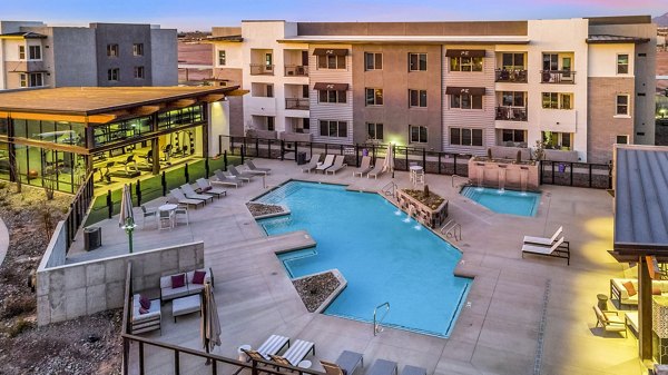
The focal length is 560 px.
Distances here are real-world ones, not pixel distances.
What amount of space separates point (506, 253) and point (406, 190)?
7.05 m

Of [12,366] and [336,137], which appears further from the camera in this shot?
[336,137]

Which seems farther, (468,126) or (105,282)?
(468,126)

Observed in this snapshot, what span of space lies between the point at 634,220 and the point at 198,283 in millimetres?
10489

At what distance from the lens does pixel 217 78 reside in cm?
4178

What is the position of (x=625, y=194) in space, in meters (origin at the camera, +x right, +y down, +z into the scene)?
(6.25, 0.14, 12.05)

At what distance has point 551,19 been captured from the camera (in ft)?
106

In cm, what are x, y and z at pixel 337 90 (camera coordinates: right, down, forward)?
(26, -655, 3797)

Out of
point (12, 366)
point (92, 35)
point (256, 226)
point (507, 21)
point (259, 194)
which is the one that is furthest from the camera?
point (92, 35)

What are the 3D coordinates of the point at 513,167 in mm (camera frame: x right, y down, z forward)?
(8612, -960, 26891)

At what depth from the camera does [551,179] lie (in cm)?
2780

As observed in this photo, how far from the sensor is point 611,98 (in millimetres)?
30953

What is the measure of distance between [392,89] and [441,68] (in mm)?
3398

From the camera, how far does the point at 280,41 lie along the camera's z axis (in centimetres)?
3900

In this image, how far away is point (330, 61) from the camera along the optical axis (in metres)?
38.4

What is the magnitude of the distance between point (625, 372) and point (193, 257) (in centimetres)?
1093

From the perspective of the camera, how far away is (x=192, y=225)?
21.3m

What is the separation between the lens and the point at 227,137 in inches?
1378

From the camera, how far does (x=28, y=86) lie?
40.3 metres

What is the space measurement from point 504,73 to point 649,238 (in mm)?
25449

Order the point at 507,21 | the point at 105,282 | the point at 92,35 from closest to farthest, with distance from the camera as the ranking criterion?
the point at 105,282, the point at 507,21, the point at 92,35

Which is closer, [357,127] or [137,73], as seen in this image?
[357,127]

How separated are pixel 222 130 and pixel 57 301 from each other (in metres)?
22.3
